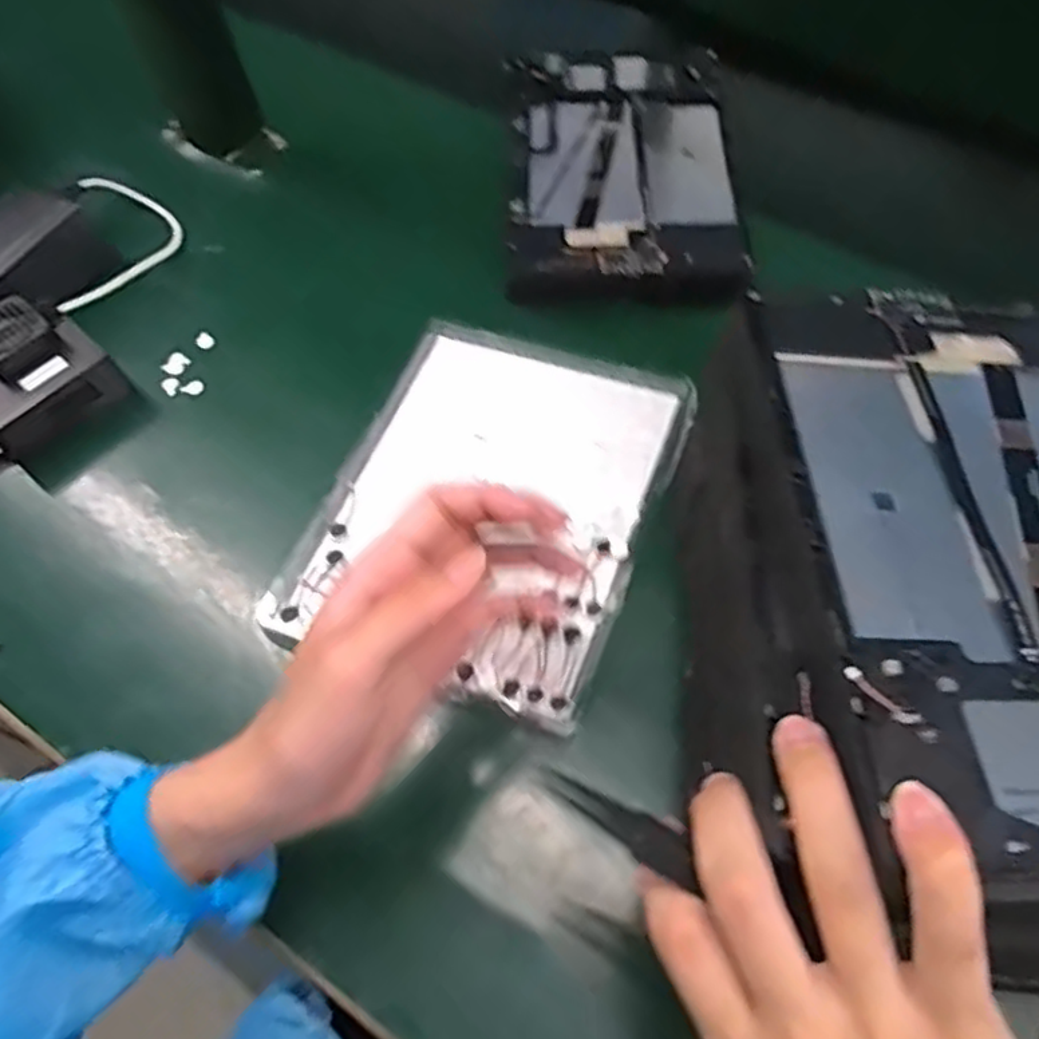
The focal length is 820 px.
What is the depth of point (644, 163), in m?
0.54
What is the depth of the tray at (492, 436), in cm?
44.3
